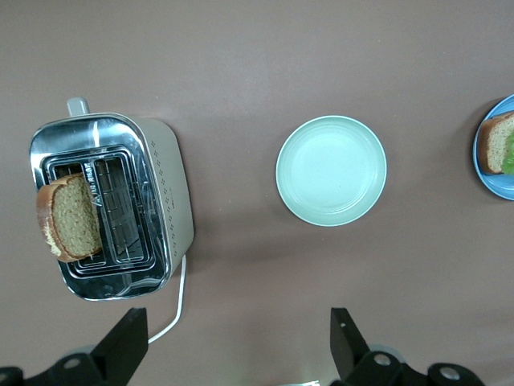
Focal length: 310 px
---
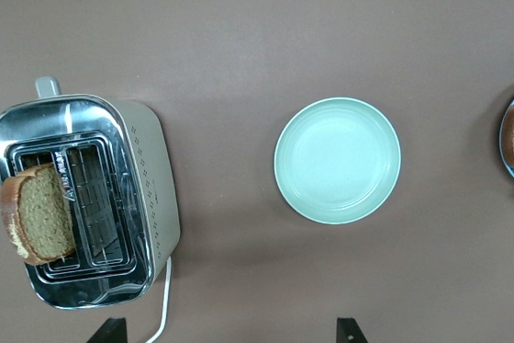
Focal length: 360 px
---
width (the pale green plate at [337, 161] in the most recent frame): 199 millimetres
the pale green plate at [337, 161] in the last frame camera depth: 573 millimetres
